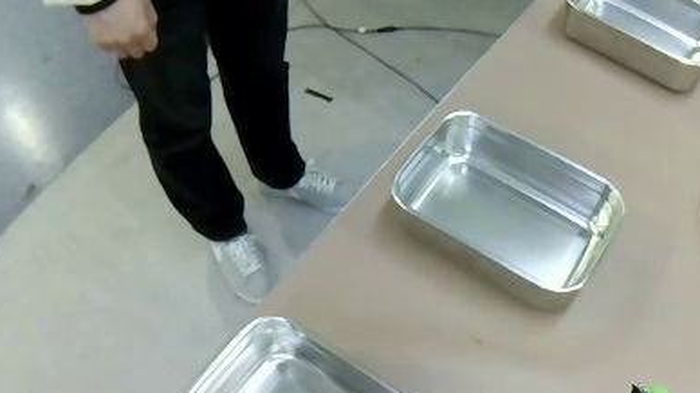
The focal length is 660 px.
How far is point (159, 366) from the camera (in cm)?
147.4
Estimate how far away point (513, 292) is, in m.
0.551
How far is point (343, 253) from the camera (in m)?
0.574
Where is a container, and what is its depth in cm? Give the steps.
Position in the image: (507, 204)
Endpoints: (417, 151), (598, 259)
Size in the image = √((598 - 417)² + (259 - 151)²) = 211 px
Real size ≈ 18.7 cm
Distance from the camera = focal length · real size / size in the image = 660 · 18.7 / 211 = 58.5 cm
